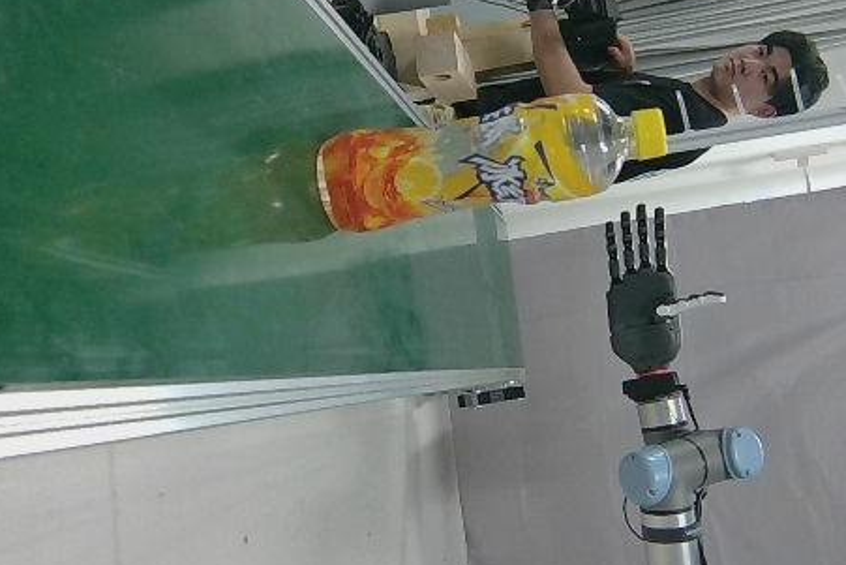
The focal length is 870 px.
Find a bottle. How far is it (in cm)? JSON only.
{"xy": [556, 147], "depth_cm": 52.1}
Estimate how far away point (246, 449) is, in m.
0.842
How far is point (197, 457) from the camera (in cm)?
75.2
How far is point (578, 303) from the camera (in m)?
1.725
